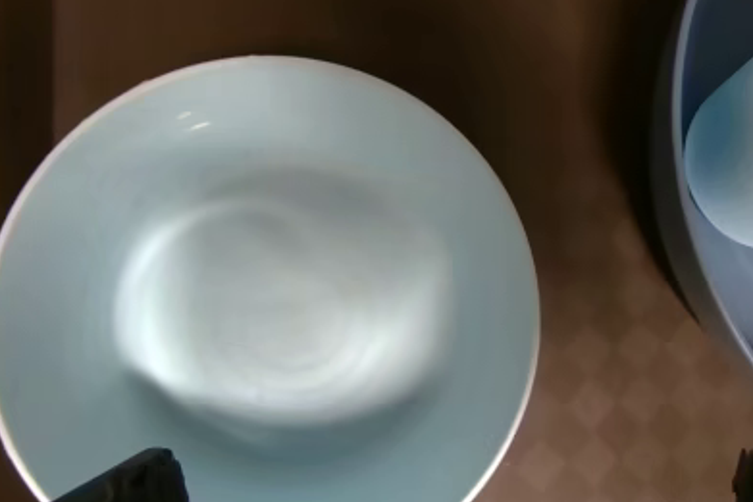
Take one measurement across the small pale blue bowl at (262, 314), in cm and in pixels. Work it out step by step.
True size ≈ 12.2 cm
Opposite edges: (34, 176), (494, 467)
Size in the image = √((494 − 34)² + (467 − 176)²) = 544 px
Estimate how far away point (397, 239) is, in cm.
18.9
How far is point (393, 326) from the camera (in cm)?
18.7
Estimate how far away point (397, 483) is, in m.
0.162
